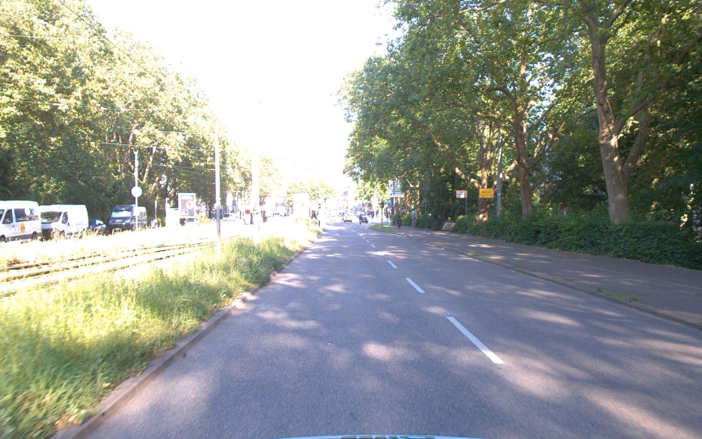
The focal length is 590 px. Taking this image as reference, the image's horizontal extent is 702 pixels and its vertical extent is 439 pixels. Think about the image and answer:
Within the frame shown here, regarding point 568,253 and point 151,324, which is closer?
point 151,324

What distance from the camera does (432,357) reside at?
650cm

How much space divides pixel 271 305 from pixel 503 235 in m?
25.8

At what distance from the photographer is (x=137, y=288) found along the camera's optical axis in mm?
6742

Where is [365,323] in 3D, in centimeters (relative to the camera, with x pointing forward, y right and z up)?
(849, 12, -148)

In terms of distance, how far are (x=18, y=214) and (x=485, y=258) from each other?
26.0m

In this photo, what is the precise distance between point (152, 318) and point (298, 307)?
11.5ft

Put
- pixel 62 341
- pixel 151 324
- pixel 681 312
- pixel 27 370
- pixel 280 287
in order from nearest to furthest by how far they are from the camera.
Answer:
1. pixel 27 370
2. pixel 62 341
3. pixel 151 324
4. pixel 681 312
5. pixel 280 287

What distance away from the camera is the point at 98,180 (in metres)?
60.2

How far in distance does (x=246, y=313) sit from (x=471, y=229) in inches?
1508

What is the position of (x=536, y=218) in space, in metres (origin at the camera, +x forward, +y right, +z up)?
(29.55, 9.01, -0.15)

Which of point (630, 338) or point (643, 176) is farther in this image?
point (643, 176)

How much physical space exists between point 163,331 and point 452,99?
84.5ft

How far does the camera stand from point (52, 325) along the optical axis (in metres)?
4.98

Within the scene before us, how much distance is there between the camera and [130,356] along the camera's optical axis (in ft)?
17.9

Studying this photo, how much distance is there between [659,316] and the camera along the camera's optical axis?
32.0 ft

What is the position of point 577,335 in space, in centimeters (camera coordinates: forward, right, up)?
(792, 296, -153)

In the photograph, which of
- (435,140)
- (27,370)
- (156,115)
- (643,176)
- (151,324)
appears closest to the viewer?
(27,370)

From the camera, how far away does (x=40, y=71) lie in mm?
28078

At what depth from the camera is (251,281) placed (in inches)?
486

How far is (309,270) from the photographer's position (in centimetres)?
1653

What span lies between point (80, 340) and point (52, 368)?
83 cm

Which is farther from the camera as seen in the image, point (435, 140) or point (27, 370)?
point (435, 140)
